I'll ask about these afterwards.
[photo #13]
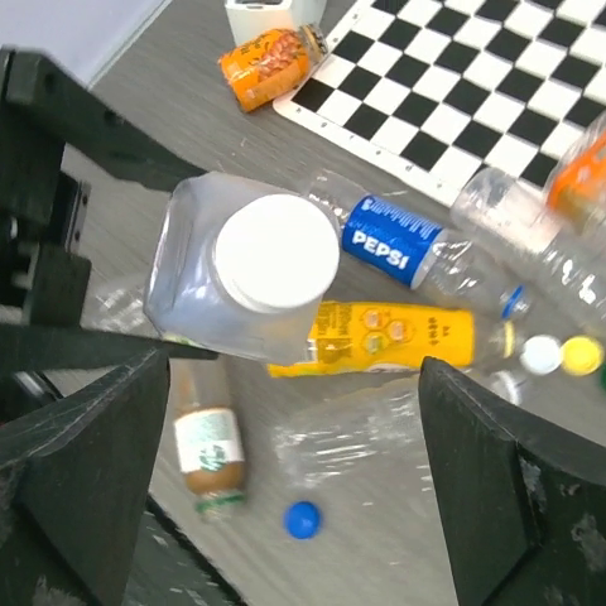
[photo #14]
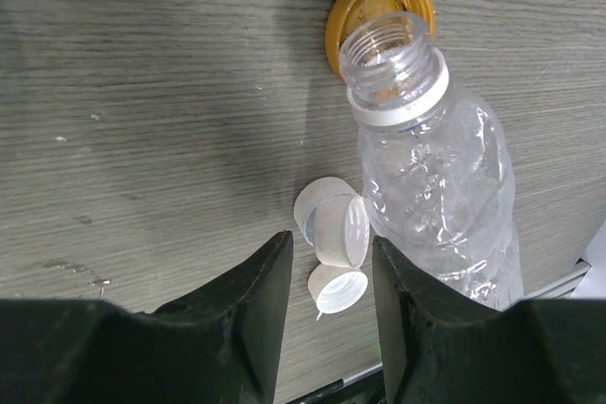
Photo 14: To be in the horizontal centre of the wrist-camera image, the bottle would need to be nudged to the left.
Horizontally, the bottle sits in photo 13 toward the right.
